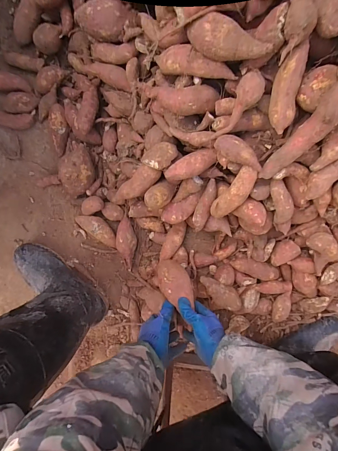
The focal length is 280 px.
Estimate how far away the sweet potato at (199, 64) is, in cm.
43.6
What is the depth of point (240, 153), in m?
0.455
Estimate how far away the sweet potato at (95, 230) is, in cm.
67.6
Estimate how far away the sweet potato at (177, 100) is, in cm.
45.7
